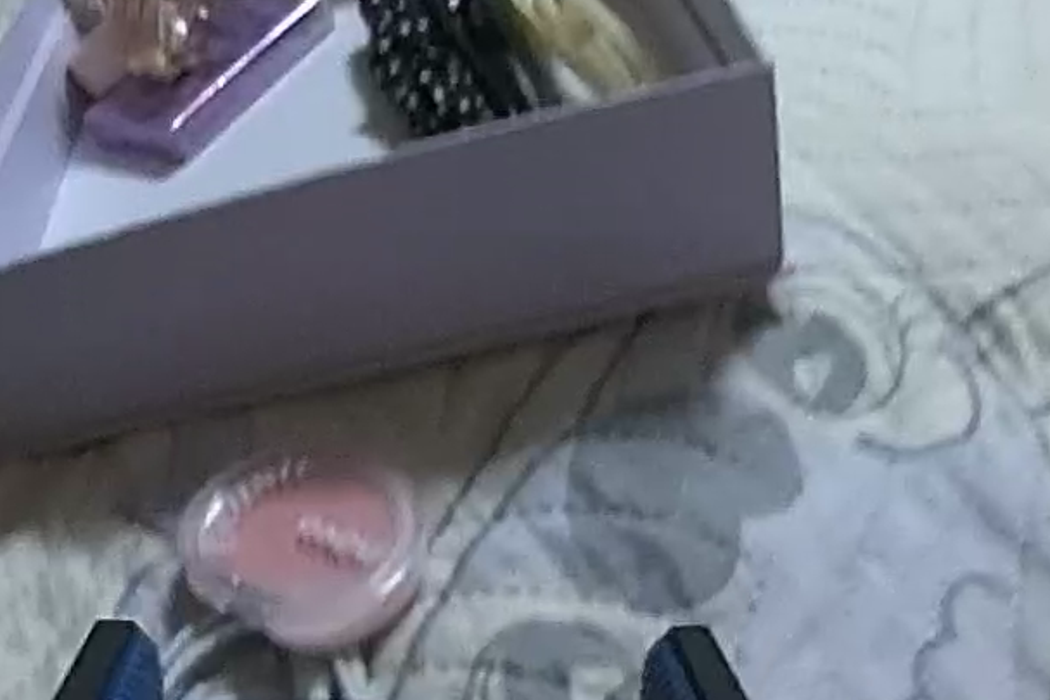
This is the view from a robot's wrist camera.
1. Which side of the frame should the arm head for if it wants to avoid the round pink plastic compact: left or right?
Right.
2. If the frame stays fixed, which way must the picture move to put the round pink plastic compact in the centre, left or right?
Right.
